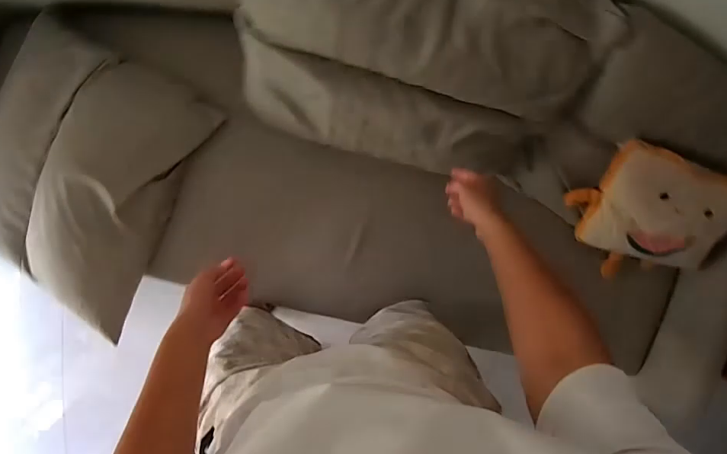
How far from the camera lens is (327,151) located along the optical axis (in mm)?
971

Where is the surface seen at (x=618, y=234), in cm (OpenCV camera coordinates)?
(55.8, 0.2, 91.9)

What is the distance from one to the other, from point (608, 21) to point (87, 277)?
110.9 centimetres

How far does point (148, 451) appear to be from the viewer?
432 mm

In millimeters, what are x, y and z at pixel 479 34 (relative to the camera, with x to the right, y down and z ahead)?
(172, -282, 634)

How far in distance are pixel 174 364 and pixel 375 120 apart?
53.8 centimetres

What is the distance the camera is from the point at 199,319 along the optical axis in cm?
53.3

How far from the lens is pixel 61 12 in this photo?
0.842 meters

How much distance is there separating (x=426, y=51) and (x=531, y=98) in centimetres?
20.5

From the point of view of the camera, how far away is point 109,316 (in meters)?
0.950

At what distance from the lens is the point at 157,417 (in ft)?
1.478

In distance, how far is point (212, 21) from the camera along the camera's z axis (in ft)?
2.828

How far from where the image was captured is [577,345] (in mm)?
440

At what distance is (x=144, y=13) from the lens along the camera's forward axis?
0.851 m

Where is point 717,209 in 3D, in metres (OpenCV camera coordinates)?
(0.729, -0.060, 0.764)

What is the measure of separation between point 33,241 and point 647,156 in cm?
131.8
